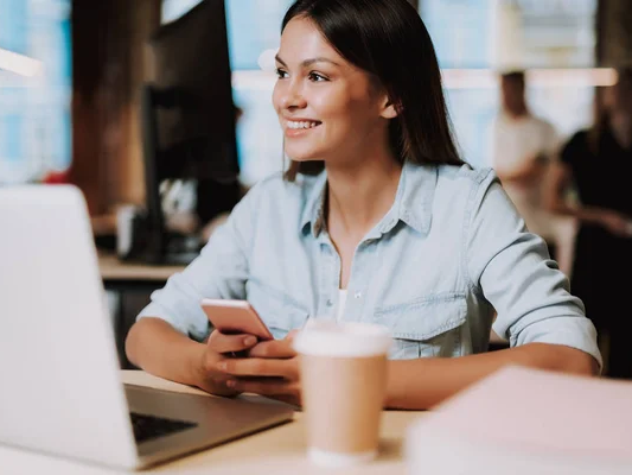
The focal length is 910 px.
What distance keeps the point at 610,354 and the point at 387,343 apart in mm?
3496

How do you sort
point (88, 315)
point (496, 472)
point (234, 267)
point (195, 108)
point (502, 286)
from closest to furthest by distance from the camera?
1. point (496, 472)
2. point (88, 315)
3. point (502, 286)
4. point (234, 267)
5. point (195, 108)

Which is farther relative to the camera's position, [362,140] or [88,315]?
[362,140]

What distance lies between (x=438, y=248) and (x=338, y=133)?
245mm

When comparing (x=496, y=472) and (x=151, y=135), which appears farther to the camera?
(x=151, y=135)

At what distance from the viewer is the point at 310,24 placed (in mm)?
1475

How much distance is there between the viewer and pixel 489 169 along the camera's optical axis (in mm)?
1489

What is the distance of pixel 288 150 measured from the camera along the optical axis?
1484 mm

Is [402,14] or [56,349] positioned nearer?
[56,349]

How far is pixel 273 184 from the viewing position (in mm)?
1644

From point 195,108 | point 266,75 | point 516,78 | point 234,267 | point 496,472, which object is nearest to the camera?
point 496,472

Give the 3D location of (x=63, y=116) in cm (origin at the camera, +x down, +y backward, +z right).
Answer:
(-83, -628, -175)

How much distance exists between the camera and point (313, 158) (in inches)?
58.3

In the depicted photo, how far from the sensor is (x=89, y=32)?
6266 millimetres

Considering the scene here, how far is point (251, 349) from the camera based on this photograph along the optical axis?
1.15 m

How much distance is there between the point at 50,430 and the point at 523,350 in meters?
0.62

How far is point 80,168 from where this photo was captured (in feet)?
20.7

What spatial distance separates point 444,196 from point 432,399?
44 centimetres

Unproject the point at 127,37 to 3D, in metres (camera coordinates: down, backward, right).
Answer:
(-1.38, -6.29, -1.31)

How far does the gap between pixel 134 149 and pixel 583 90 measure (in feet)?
10.1

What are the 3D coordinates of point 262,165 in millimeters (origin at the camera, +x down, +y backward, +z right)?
(-490, -6218, -365)

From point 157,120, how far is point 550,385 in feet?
6.01

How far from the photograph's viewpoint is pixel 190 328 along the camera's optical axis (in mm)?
1548
